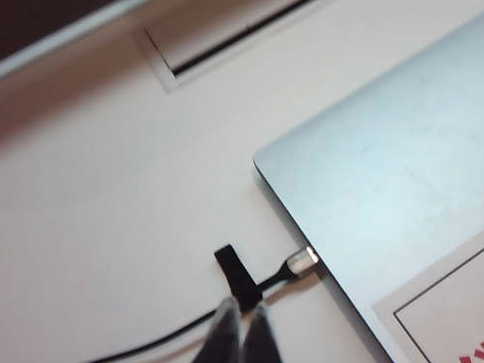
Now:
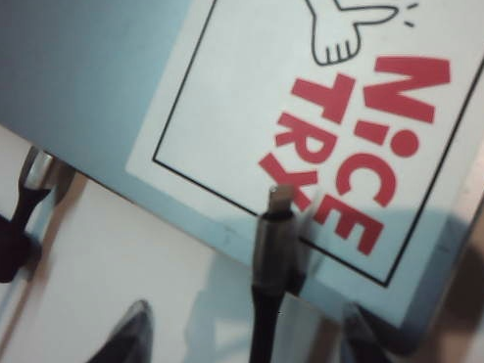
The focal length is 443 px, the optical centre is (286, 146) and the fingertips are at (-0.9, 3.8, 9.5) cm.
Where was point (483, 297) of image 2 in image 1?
out of view
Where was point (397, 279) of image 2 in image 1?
out of view
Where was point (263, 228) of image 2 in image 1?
out of view
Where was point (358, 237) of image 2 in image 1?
out of view
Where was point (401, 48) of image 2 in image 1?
out of view
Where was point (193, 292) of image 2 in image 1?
out of view
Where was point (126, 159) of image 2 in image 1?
[375, 301]
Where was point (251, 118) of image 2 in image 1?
[465, 331]
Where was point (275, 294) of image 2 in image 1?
out of view
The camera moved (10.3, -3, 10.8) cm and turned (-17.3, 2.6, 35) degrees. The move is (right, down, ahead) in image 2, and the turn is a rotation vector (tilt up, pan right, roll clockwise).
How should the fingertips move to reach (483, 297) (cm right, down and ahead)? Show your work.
In image 1: out of view, so can't triangulate
Depth: about 11.2 cm
Right of the camera = (x - centre x) * depth / focal length = (483 - 286) * 11.2 / 443 = 5.0 cm
Down from the camera = (y - centre y) * depth / focal length = (297 - 146) * 11.2 / 443 = 3.8 cm
From the fingertips = (right, down, depth) - fingertips = (5.0, 3.8, 11.2) - (-0.9, 3.8, 9.5) = (5.9, 0.0, 1.7) cm
Would the fingertips close on that exact spot? no
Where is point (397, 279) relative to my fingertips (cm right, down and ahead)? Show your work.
In image 1: out of view, so can't triangulate
Depth: about 10.2 cm
Right of the camera = (x - centre x) * depth / focal length = (397 - 286) * 10.2 / 443 = 2.6 cm
Down from the camera = (y - centre y) * depth / focal length = (279 - 146) * 10.2 / 443 = 3.1 cm
From the fingertips = (right, down, depth) - fingertips = (2.6, 3.1, 10.2) - (-0.9, 3.8, 9.5) = (3.5, -0.7, 0.7) cm
Would the fingertips close on that exact spot? maybe
